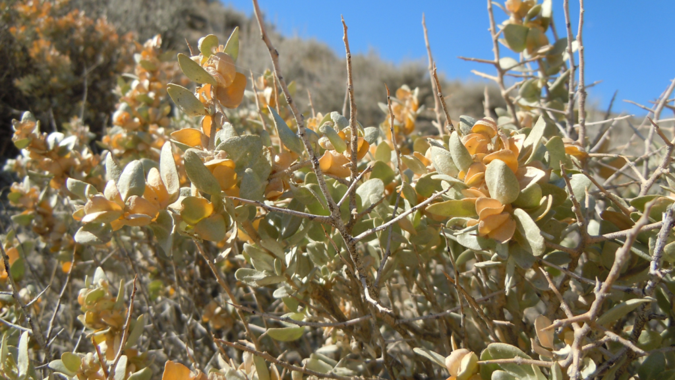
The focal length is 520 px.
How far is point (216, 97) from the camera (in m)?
0.274
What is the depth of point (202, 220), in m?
0.242
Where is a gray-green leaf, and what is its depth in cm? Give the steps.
Pixel: (287, 133)
Edges: (267, 106), (302, 154)
Size in the image = √((302 − 267)² + (154 − 106)²) = 59 px
Real size ≈ 2.9 cm
Distance from the camera = focal length × real size ÷ size in the image = 520 × 2.9 ÷ 59 = 25.6 cm
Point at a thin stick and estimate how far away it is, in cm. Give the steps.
Pixel: (351, 125)
Edges: (343, 17), (352, 217)
Size in the image = √((352 − 343)² + (217 − 17)²) = 200 px
Real size ≈ 9.0 cm
Distance from the camera = focal length × real size ÷ size in the image = 520 × 9.0 ÷ 200 = 23.4 cm
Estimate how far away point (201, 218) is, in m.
0.242
